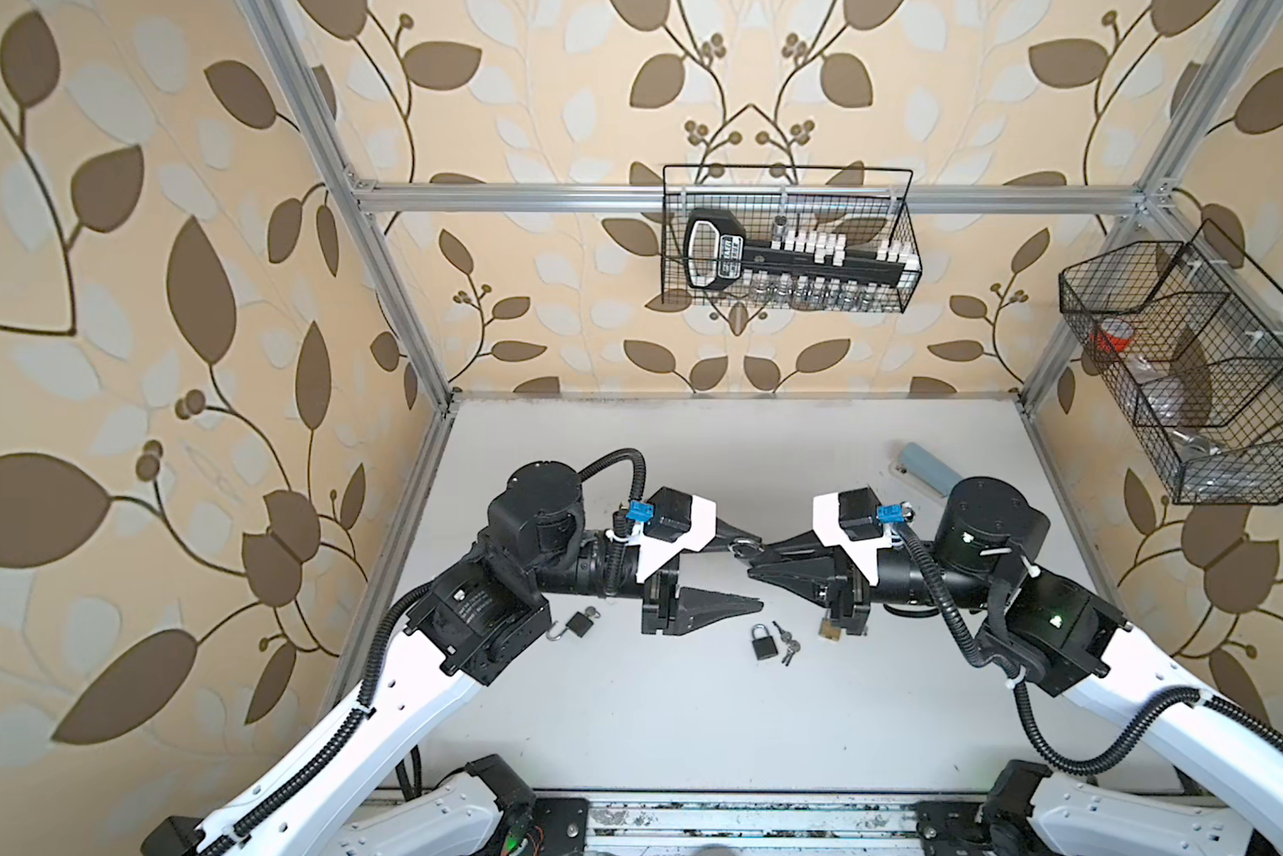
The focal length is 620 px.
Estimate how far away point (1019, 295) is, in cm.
108.3
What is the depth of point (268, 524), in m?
0.789
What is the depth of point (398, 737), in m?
0.427
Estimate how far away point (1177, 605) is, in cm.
89.3
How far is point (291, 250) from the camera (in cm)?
83.9
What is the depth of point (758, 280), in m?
0.890
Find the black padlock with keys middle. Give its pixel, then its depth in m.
(764, 648), 0.898 m
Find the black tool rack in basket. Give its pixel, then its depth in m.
(718, 255), 0.864 m
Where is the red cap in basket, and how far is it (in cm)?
(1114, 335), 89.6 cm
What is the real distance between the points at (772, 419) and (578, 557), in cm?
79.3
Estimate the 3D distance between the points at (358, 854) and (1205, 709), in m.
0.648
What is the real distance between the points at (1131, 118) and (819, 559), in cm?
82.4
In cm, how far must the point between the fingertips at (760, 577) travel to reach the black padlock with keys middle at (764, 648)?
39.8
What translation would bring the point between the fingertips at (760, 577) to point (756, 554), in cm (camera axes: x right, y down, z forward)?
-0.4, -2.2, -0.8
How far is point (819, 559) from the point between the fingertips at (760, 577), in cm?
5.6
